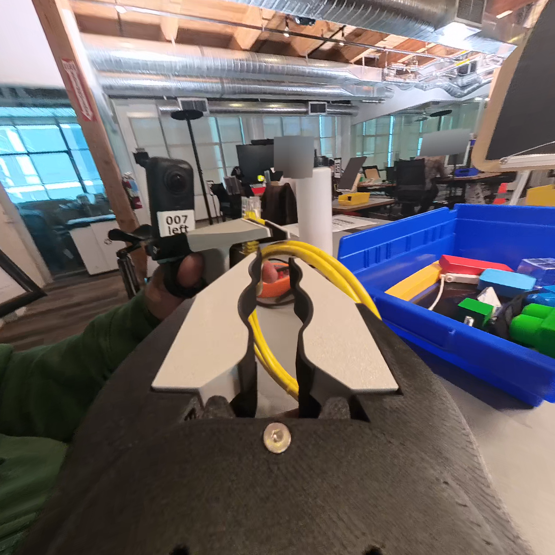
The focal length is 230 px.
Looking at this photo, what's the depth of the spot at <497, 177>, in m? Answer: about 3.381 metres
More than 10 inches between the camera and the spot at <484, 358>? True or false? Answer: false
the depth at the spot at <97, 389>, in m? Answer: about 0.254 metres
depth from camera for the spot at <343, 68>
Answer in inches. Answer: about 189.6 inches
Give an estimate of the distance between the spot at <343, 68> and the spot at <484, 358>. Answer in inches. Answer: about 255.4 inches
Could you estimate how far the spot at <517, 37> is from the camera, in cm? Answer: about 379.6 centimetres
